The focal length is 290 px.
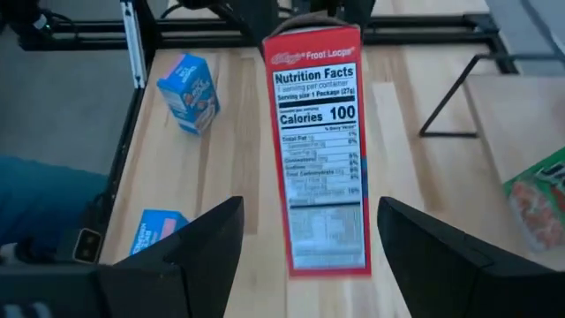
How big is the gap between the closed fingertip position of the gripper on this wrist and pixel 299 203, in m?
0.033

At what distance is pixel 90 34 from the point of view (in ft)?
2.069

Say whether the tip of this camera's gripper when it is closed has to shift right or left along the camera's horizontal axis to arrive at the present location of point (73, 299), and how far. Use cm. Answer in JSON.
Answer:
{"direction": "left", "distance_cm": 3.7}

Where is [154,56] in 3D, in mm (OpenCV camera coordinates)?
(-288, -229, 617)

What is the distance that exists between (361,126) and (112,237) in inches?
17.74

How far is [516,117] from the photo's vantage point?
0.354 meters

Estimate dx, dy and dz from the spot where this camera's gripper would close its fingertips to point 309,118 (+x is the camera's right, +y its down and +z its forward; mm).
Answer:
(0, -38, 23)

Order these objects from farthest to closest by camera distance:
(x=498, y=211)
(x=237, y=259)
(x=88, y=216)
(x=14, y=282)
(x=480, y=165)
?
(x=480, y=165)
(x=498, y=211)
(x=88, y=216)
(x=237, y=259)
(x=14, y=282)

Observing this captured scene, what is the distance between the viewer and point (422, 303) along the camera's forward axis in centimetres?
7.8

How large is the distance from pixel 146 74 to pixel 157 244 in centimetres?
61.5

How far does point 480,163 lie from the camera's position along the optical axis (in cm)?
49.2

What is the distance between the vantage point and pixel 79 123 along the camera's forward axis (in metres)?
1.512

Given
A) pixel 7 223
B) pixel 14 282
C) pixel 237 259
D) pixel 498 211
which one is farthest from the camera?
pixel 7 223

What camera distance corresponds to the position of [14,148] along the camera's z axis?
4.731ft

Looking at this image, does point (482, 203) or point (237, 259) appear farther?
point (482, 203)

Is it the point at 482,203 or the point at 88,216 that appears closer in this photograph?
the point at 88,216

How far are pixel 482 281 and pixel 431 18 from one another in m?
0.739

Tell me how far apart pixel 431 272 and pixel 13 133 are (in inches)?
80.59

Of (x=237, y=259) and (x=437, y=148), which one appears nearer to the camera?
(x=237, y=259)

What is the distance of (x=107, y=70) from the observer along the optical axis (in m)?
1.691

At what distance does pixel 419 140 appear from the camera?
0.515 metres

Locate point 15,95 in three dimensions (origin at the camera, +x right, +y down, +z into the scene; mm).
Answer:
(-1542, -372, 1607)

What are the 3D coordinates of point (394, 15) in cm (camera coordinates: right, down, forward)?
(24.7, -33.4, 65.0)

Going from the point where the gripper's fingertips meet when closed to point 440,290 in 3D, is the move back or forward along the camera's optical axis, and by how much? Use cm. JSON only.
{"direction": "back", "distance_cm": 3.9}

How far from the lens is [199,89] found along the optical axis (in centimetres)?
45.4

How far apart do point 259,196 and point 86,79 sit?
172.9 cm

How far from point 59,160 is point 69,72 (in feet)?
2.022
